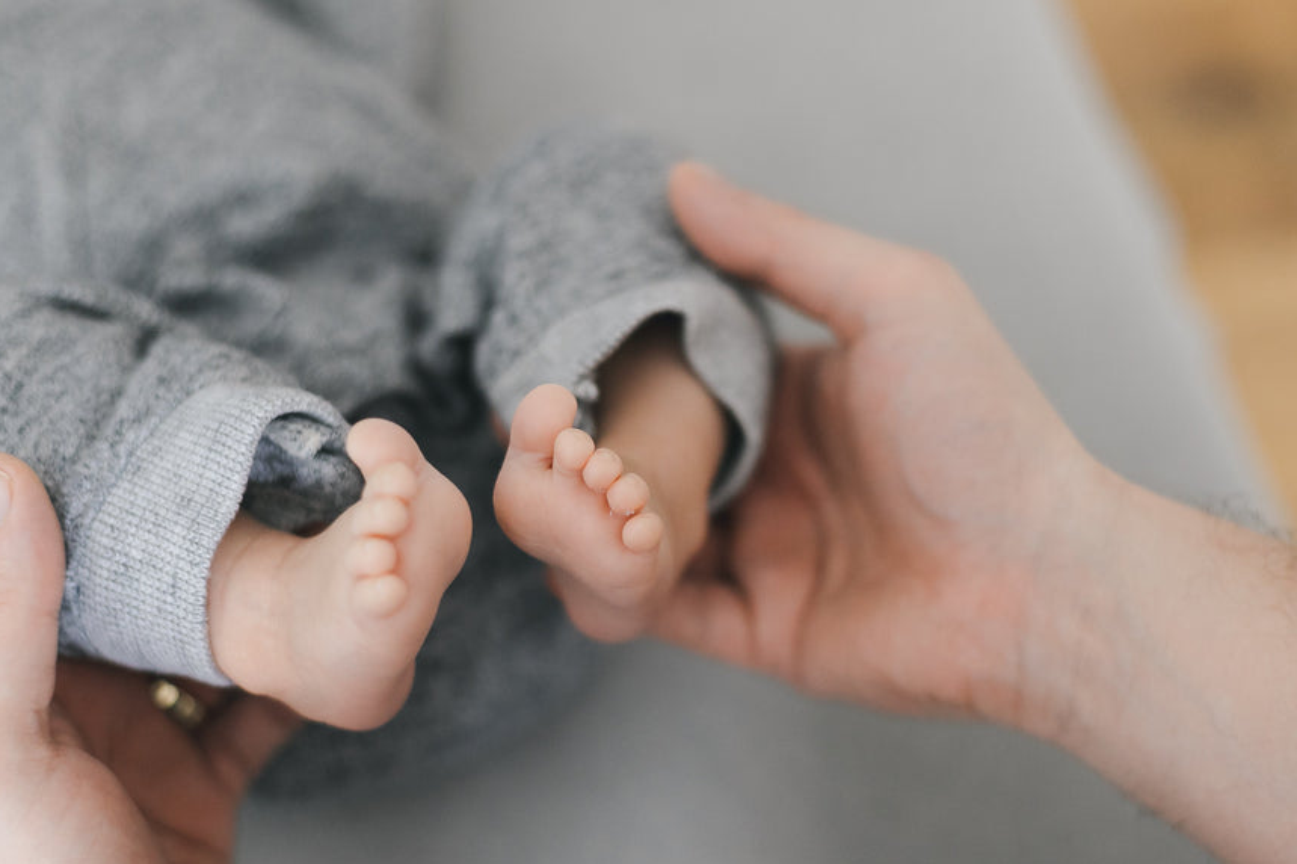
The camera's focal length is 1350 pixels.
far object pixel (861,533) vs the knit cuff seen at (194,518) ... pixel (861,533)
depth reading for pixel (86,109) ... 379 millimeters
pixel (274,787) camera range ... 364 millimeters
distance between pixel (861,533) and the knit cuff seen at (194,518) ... 196 millimeters
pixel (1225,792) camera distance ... 334 millimeters
